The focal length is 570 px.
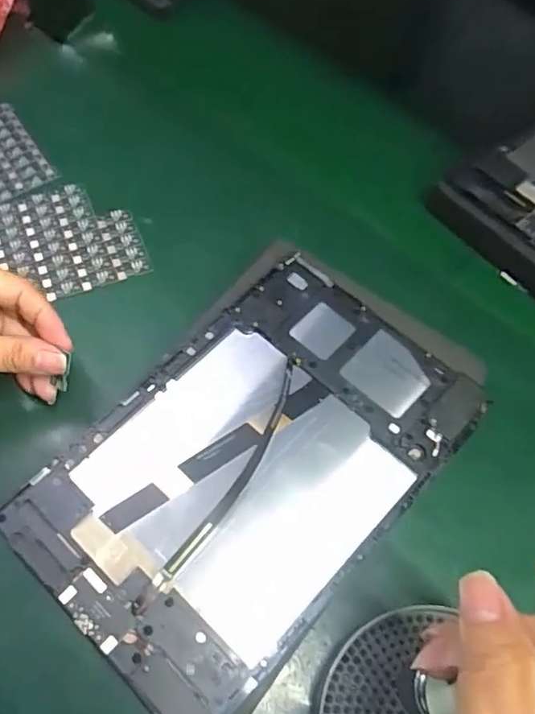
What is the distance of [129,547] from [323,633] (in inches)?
4.35

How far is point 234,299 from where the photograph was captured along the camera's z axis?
353 mm

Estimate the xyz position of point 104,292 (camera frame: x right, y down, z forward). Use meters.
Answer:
(-0.112, -0.041, 0.371)

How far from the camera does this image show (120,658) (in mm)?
247

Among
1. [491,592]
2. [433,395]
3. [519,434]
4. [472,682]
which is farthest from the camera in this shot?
[519,434]

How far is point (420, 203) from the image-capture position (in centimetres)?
44.6

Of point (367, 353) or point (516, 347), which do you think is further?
point (516, 347)

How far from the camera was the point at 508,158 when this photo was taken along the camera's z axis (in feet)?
1.455

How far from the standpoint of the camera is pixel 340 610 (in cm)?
29.4

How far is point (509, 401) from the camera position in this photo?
0.381m

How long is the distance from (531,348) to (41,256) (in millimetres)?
334

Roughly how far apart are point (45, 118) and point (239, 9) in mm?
207

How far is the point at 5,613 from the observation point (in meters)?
0.281

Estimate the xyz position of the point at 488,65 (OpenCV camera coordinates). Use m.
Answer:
(0.204, -0.275, 0.609)

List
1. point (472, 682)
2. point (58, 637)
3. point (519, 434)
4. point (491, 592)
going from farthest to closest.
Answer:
point (519, 434) → point (58, 637) → point (491, 592) → point (472, 682)

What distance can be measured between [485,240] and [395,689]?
0.295 metres

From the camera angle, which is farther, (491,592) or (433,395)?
(433,395)

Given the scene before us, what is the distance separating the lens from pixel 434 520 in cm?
33.1

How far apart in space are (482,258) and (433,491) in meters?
0.179

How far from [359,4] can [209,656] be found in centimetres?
59.4

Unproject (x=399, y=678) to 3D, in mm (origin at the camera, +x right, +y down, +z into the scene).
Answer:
(62, 159, 277)

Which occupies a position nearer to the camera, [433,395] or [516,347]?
[433,395]

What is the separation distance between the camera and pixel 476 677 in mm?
177
